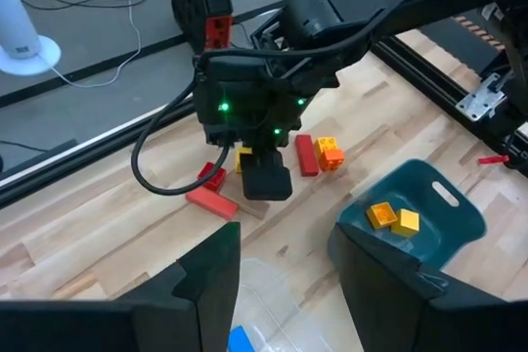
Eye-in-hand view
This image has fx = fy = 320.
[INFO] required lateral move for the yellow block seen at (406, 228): Right.
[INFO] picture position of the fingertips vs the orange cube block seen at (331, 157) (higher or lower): Lower.
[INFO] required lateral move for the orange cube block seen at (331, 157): Right.
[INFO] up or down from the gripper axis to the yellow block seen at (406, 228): Down.
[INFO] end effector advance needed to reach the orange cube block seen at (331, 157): 39.8 centimetres.
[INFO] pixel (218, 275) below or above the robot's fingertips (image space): Below.
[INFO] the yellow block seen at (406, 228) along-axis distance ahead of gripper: 32.4 centimetres.
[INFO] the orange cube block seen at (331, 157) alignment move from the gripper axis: Right 10.5 centimetres, then down 8.7 centimetres.
